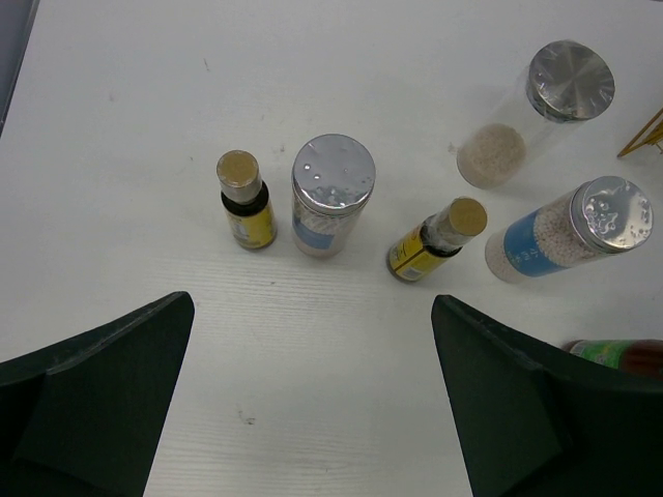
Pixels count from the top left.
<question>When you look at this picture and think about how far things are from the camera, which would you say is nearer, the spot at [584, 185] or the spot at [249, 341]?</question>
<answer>spot at [584, 185]</answer>
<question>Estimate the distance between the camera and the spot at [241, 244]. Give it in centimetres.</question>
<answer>39.0</answer>
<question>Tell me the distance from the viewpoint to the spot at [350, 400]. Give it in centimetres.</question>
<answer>38.1</answer>
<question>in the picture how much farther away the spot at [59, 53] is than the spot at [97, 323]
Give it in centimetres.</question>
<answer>6.0</answer>
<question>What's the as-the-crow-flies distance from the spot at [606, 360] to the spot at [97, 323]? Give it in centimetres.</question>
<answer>45.2</answer>
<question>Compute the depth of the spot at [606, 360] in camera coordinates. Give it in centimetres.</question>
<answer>33.6</answer>
